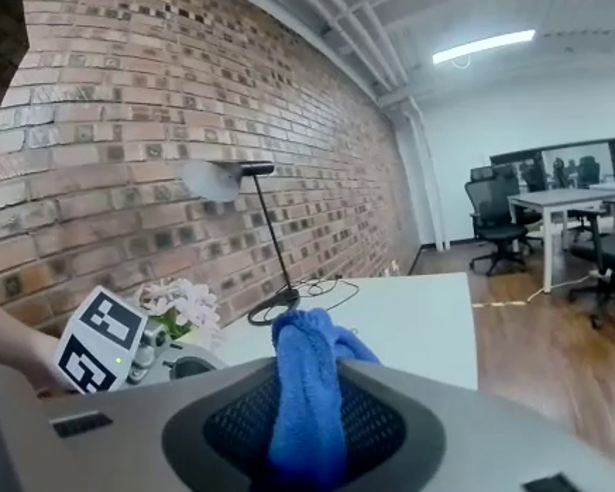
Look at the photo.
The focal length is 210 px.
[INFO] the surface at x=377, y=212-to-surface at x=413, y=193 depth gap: 5.0 feet
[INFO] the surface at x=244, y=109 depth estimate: 2.4 feet
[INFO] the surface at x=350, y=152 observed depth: 5.0 feet
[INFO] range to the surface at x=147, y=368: 0.5 feet
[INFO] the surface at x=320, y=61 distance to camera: 4.5 feet
